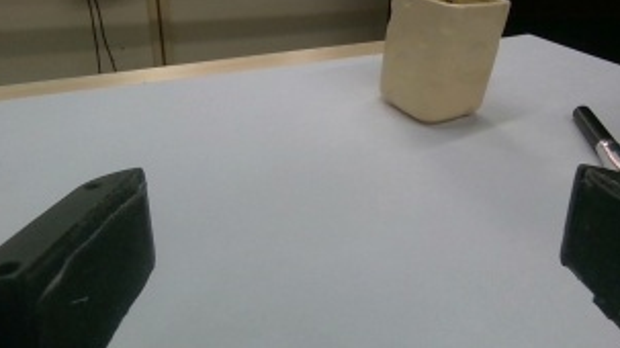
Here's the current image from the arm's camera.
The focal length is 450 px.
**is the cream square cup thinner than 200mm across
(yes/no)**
Yes

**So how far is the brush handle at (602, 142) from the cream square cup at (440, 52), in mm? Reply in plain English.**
Best guess: 158mm.

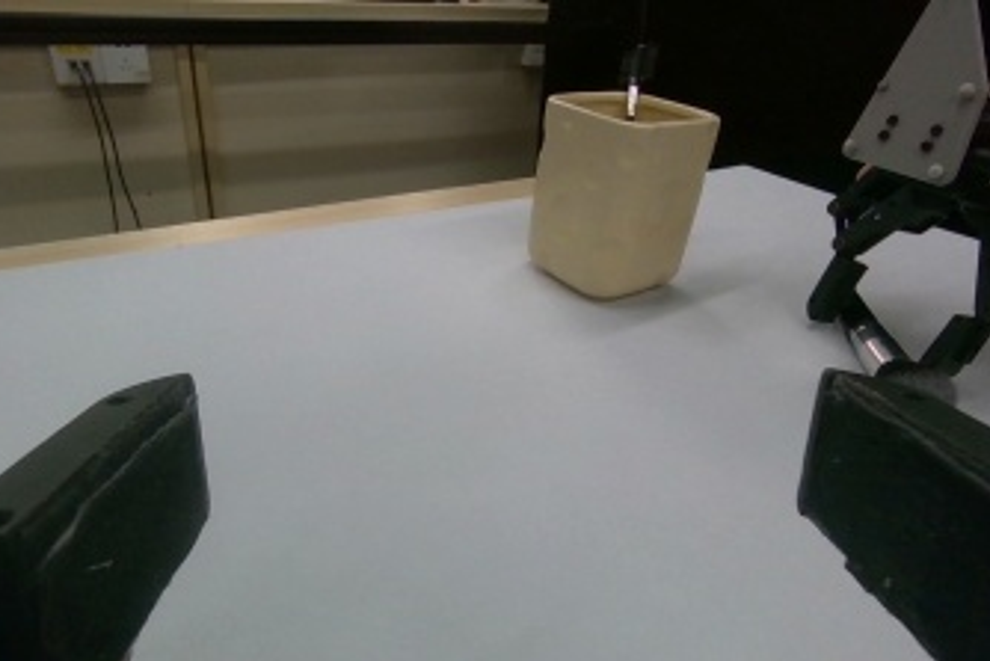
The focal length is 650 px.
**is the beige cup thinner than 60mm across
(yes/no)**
No

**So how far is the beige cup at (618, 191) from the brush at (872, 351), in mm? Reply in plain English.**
Best guess: 162mm.

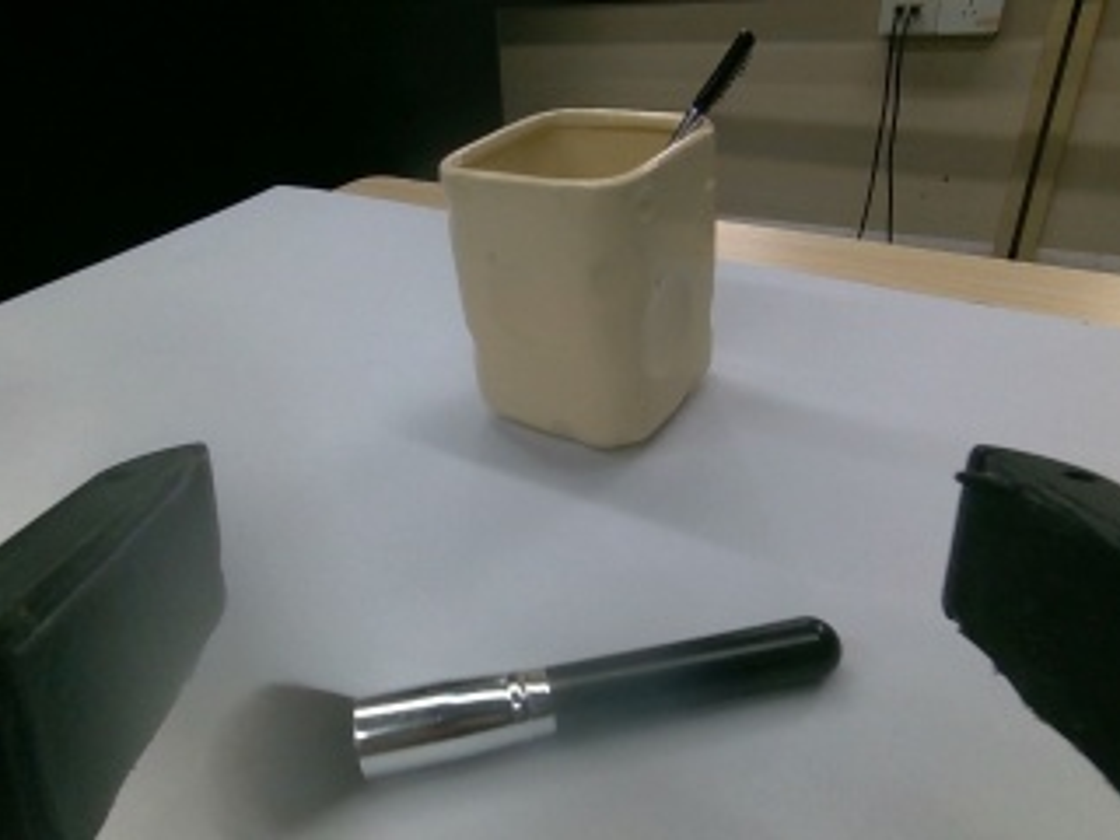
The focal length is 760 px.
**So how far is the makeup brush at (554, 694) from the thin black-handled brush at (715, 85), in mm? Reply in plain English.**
Best guess: 207mm.

